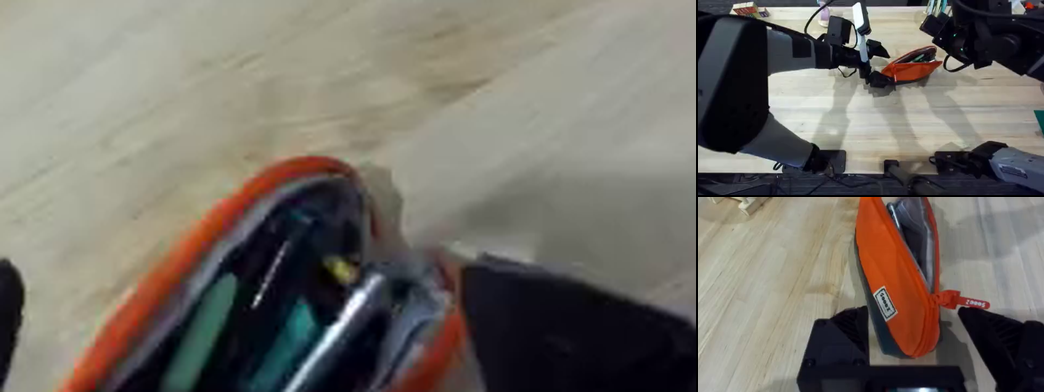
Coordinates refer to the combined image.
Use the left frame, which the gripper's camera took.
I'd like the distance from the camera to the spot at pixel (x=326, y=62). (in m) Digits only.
0.37
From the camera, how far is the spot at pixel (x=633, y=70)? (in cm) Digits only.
35
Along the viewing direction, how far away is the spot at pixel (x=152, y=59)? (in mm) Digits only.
384
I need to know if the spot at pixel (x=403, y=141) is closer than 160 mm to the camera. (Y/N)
N
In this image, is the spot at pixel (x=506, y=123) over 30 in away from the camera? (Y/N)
N
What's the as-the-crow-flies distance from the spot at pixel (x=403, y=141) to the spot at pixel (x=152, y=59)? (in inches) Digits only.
4
